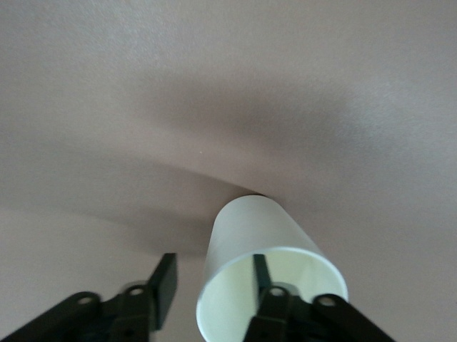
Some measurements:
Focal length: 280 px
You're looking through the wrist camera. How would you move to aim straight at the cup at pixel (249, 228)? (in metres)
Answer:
Right: 0.021 meters, then up: 0.032 meters
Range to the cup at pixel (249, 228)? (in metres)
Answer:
0.156 meters
